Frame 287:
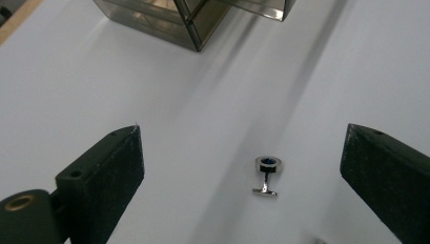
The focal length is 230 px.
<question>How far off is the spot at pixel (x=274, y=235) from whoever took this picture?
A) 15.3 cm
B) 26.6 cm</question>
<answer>A)</answer>
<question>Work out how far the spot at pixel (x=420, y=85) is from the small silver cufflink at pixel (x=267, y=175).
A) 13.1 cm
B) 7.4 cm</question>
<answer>A)</answer>
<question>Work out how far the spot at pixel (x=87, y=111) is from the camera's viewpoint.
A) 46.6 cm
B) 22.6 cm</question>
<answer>B)</answer>
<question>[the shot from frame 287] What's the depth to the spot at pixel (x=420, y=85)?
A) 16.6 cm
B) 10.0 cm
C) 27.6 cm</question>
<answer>A)</answer>
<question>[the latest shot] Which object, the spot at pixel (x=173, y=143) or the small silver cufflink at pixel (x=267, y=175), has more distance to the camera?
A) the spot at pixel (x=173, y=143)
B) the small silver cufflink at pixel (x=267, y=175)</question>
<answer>A)</answer>
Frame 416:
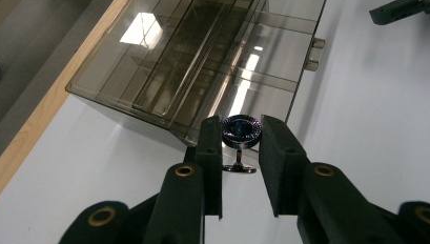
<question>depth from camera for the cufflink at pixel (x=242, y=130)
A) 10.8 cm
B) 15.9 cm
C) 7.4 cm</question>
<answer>A)</answer>
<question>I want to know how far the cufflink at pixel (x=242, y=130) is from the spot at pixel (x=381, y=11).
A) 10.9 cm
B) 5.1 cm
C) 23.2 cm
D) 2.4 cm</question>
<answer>C)</answer>
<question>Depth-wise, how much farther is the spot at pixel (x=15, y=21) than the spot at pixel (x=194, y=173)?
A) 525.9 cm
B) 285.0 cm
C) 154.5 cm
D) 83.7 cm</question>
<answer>C)</answer>
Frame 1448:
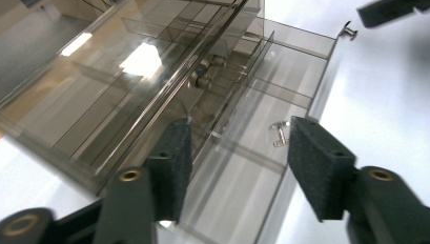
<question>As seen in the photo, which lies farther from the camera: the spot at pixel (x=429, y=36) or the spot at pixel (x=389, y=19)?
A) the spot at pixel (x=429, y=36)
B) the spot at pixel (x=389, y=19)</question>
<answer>A)</answer>
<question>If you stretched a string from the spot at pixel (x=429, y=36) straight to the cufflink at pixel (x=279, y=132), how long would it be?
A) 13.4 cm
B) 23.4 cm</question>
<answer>B)</answer>
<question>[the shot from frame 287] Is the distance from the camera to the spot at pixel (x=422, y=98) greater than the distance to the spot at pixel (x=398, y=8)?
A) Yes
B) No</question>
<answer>B)</answer>
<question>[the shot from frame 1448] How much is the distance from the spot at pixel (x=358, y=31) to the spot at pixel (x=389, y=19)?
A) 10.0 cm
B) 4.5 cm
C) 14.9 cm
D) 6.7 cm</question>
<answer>A)</answer>
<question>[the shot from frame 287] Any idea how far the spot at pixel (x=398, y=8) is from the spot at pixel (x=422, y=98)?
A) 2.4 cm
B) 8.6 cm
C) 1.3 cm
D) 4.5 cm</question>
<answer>B)</answer>
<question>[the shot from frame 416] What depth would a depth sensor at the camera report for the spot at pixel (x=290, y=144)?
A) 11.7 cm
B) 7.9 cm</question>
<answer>B)</answer>
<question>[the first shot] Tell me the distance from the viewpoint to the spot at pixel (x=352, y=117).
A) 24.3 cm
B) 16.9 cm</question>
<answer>B)</answer>
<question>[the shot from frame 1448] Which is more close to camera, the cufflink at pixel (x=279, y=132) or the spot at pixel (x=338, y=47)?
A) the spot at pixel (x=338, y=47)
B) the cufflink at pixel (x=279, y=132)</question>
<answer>B)</answer>
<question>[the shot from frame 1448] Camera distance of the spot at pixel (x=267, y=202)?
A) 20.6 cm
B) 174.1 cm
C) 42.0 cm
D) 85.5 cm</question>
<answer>A)</answer>
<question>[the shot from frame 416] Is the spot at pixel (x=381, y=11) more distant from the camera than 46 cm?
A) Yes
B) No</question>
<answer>B)</answer>
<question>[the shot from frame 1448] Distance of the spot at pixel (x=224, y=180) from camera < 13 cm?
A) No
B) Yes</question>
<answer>A)</answer>
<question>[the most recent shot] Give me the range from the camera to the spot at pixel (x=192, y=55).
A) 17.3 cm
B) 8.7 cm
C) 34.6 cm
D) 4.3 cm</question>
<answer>A)</answer>
